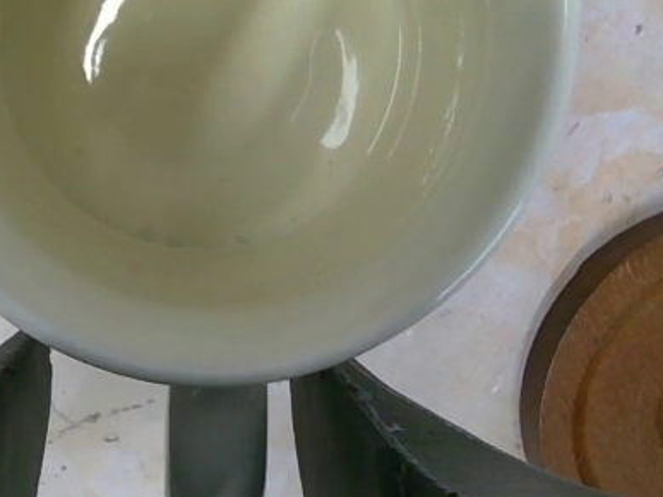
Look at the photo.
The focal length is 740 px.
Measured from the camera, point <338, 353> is 10 cm away.
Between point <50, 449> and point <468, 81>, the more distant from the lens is point <50, 449>.
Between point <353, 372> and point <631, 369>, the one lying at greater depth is point <631, 369>.
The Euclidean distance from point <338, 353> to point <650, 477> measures 15 cm.
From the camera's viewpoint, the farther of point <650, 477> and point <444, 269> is point <650, 477>.
